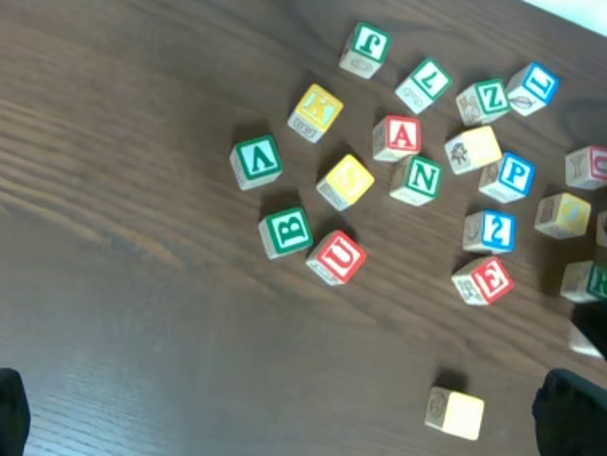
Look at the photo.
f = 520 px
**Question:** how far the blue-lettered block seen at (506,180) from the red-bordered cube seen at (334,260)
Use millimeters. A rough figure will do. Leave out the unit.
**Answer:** 169

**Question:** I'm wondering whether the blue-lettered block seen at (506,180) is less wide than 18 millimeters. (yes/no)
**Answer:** no

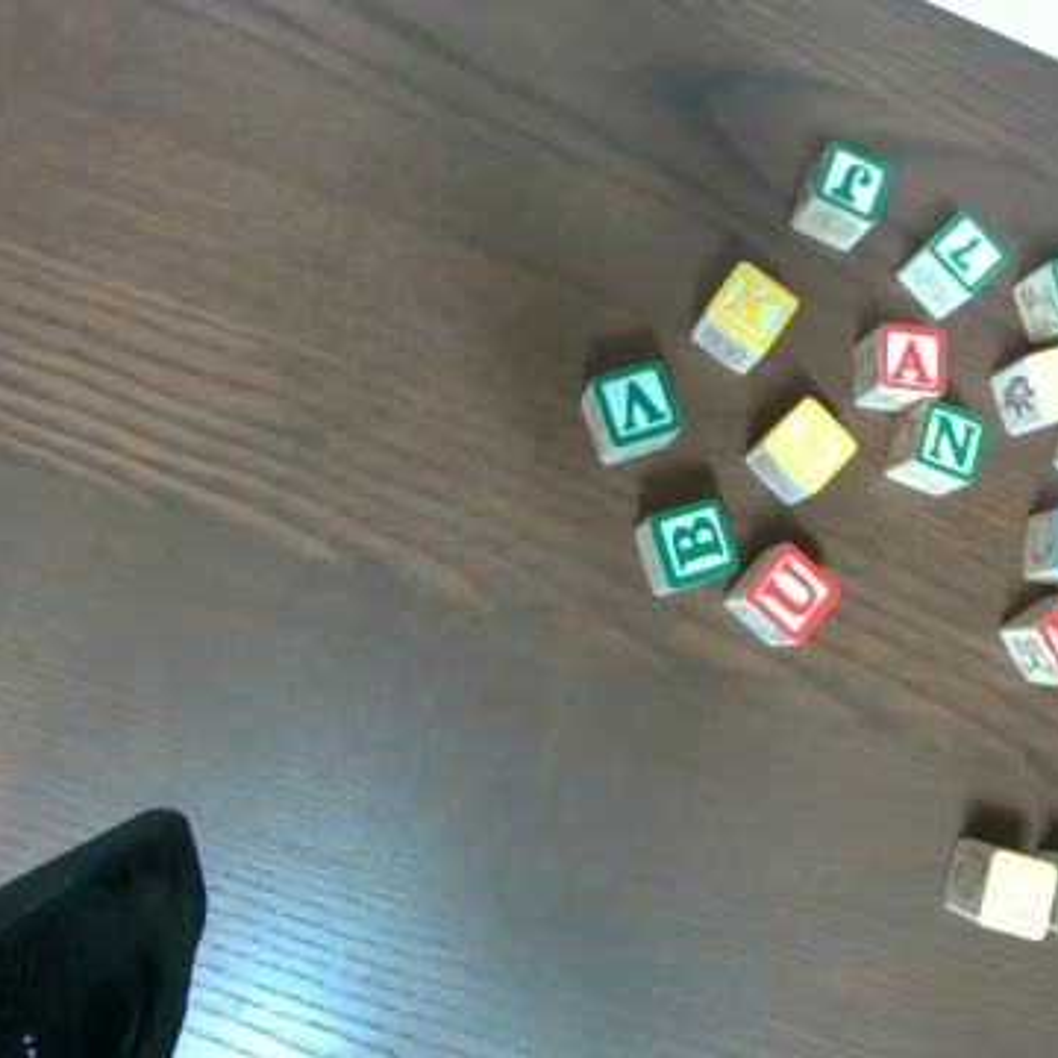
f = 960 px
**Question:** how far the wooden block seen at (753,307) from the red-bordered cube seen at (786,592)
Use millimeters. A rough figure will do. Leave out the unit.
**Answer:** 118

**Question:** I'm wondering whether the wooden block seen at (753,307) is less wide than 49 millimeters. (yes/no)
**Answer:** yes

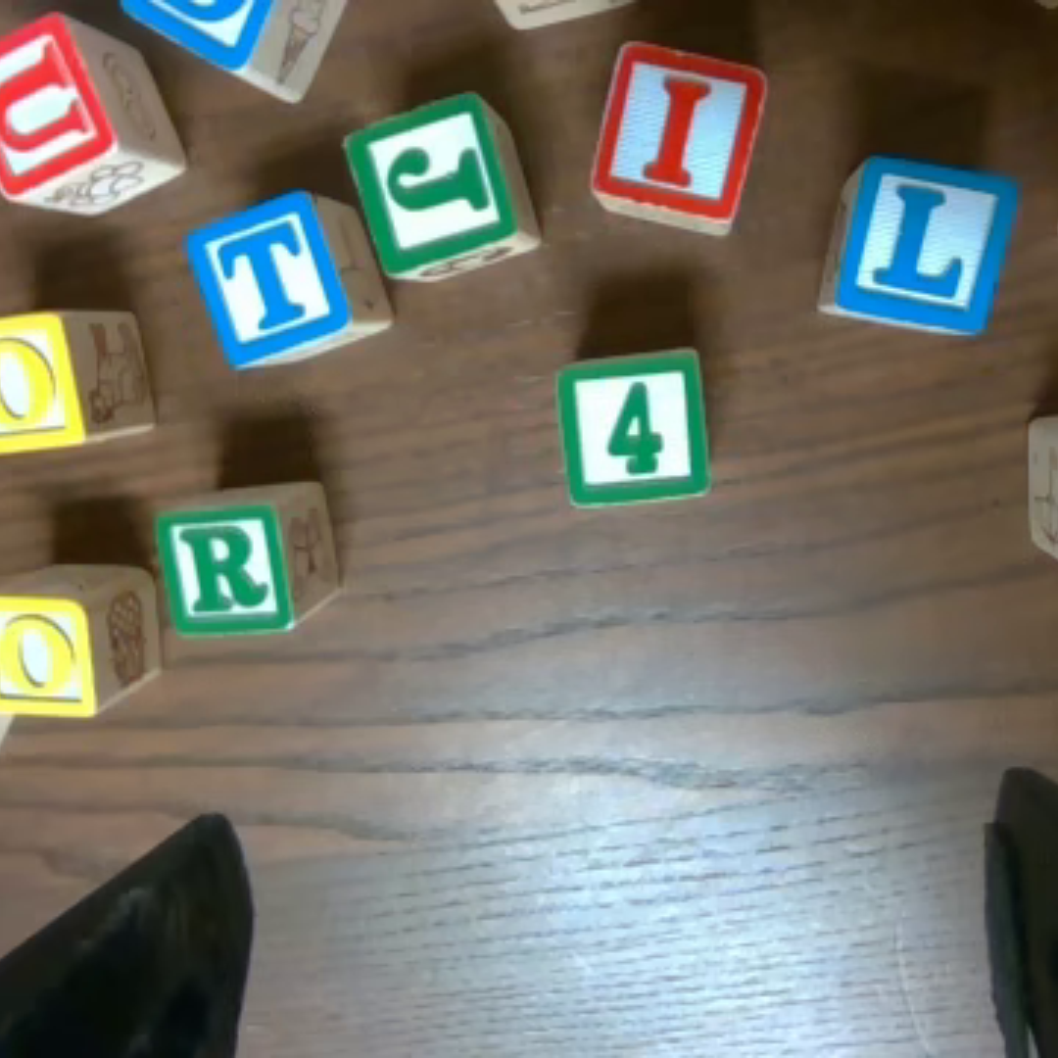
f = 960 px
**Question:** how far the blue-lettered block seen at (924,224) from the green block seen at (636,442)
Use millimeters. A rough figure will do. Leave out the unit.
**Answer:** 71

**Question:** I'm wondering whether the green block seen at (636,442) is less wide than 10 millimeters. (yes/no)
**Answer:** no

